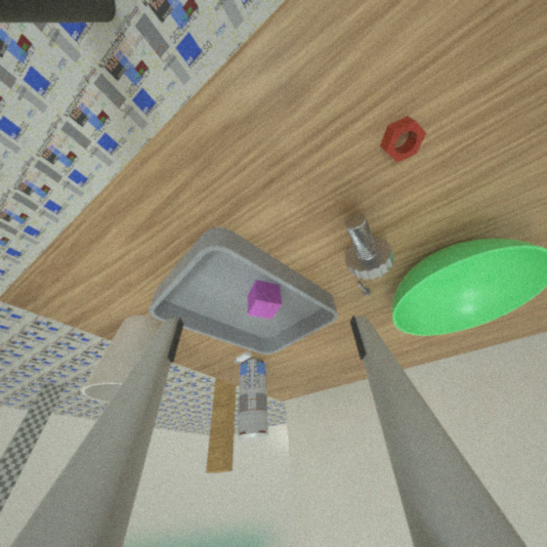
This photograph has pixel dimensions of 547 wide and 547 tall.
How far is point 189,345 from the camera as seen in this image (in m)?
0.423

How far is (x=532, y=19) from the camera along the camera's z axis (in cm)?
14.5

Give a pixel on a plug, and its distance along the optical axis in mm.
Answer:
(242,357), 455 mm

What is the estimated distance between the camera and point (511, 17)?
0.472 feet

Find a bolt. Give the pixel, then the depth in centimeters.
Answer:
(366, 251), 23.6 centimeters

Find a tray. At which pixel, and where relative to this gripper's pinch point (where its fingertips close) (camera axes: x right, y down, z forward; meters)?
[228, 291], offset (-0.058, 0.001, 0.197)

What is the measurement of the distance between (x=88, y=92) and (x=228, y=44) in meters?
0.489

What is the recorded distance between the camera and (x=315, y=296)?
0.299 m

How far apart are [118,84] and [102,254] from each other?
848 mm

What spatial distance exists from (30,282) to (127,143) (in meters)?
0.838

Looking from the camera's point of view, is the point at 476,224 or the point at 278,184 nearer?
the point at 278,184

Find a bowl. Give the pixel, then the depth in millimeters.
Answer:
(469,285), 327 millimeters

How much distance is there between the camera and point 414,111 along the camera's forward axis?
0.178m

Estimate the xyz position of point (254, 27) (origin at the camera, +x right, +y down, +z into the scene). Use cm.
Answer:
(-5.6, -72.7, 69.5)

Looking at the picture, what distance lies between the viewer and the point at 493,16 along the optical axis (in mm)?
143

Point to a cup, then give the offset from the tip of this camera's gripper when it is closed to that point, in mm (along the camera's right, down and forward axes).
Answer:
(120,357), offset (-189, 82, 178)

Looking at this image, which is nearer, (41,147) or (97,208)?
(97,208)

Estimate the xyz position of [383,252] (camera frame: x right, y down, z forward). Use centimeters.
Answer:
(11.2, -2.1, 24.0)

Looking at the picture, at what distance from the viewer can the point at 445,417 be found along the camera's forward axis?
1.714 feet

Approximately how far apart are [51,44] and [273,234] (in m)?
1.014

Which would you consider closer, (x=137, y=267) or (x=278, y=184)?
(x=278, y=184)

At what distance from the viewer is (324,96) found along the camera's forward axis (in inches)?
6.58

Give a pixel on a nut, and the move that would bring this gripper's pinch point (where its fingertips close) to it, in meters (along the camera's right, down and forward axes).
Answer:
[408,144], offset (0.111, -0.127, 0.071)
